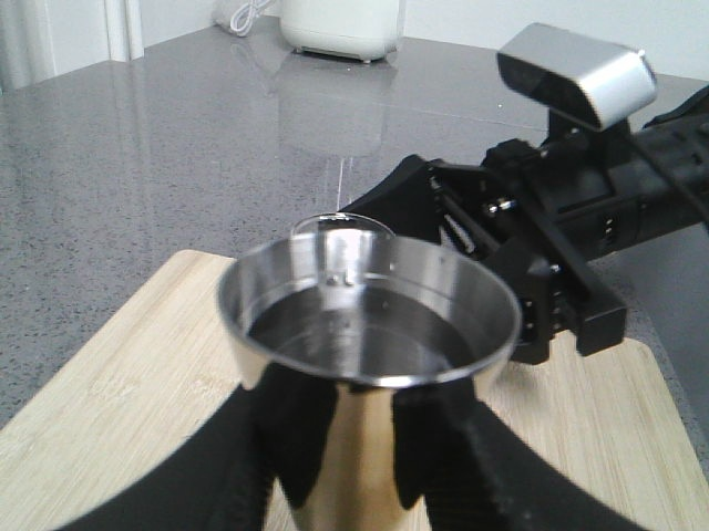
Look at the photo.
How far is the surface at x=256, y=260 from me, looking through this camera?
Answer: Estimated at 4.0 inches.
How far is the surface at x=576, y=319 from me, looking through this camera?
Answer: Estimated at 8.3 inches.
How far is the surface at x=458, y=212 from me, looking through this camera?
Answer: Estimated at 11.3 inches.
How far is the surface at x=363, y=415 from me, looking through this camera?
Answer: Estimated at 2.8 inches.
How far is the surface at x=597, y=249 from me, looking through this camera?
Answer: Estimated at 10.0 inches.
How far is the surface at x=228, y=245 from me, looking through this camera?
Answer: Estimated at 14.9 inches.
